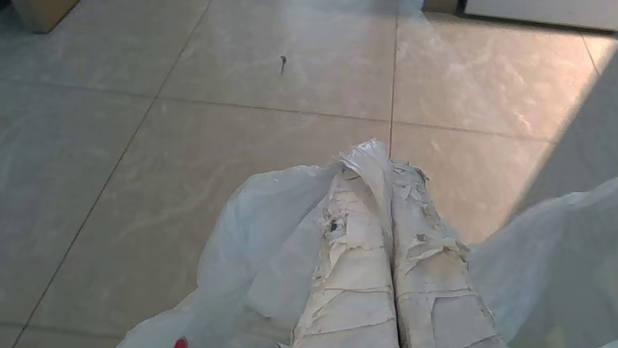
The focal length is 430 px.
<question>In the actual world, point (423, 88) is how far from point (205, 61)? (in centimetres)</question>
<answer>61.3 centimetres</answer>
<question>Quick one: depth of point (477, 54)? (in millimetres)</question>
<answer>1279 millimetres</answer>
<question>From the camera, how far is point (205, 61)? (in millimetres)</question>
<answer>1249 millimetres</answer>
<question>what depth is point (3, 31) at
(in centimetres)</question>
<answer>133.5 centimetres</answer>
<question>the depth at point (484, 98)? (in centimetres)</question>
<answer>114.8 centimetres</answer>
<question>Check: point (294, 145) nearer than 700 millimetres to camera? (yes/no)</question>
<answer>no</answer>
